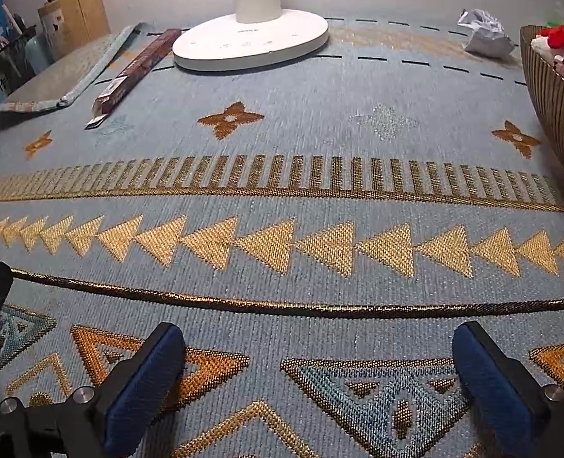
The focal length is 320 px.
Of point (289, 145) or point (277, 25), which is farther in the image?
point (277, 25)

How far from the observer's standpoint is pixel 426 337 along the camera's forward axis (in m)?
0.11

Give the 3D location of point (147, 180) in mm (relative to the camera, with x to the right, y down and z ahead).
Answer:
(-79, -28, 173)

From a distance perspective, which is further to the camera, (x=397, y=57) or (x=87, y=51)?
(x=87, y=51)

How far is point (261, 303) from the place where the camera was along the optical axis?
122 millimetres

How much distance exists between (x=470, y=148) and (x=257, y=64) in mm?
174

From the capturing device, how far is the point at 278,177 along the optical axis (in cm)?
16.2

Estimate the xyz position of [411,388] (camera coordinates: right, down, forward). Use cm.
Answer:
(4.4, 5.6, 9.5)

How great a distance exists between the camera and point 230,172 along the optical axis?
168 millimetres

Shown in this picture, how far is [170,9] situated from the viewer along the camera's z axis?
33.6cm

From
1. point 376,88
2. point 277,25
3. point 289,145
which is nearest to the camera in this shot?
point 289,145

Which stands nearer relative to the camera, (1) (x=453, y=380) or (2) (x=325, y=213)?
(1) (x=453, y=380)

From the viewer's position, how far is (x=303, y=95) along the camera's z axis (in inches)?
8.29

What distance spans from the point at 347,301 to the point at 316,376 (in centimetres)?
3.2

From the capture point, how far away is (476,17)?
242mm

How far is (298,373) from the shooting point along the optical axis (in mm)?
104

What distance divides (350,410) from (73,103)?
0.36 metres

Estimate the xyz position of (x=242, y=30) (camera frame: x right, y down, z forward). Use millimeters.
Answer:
(-45, -198, 273)

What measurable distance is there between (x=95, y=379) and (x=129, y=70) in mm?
257

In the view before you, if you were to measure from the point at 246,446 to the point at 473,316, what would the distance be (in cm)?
9.9

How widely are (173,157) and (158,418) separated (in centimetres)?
14.2

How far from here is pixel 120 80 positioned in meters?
0.23

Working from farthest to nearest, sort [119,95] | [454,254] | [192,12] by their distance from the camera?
[192,12] > [119,95] > [454,254]
